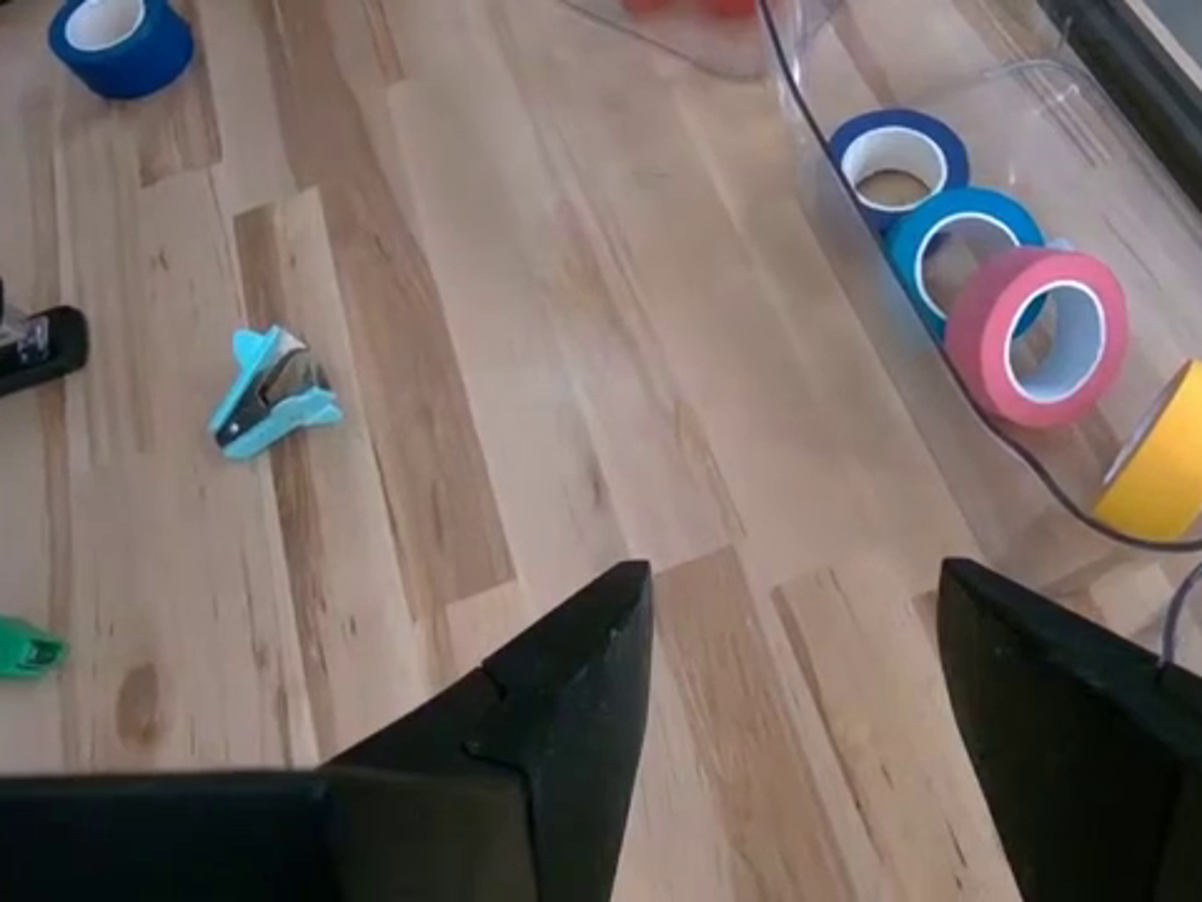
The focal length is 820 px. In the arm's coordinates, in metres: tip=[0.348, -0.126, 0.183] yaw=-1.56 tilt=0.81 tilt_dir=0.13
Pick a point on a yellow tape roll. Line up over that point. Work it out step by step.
Yellow tape roll: at (1178, 459)
Spot straight below the gripper: (826, 741)
Gap right in the image ~ 0.110 m
Gap up in the image ~ 0.074 m
Image right, in the arm's axes = (cos(yaw), sin(yaw)) = (cos(-1.56), sin(-1.56)) = (0.011, -1.000)
Image up, in the arm's axes = (-sin(yaw), cos(yaw)) = (1.000, 0.011)
Move = gap right * image right + gap up * image up = 0.110 * (0.011, -1.000) + 0.074 * (1.000, 0.011) = (0.075, -0.109) m
New position = tip + move = (0.348, -0.126) + (0.075, -0.109) = (0.423, -0.235) m
Length of the move = sqrt(0.075**2 + (-0.109)**2) = 0.132 m
Already lined up (within 0.02 m)? 0.132 >= 0.02, so no
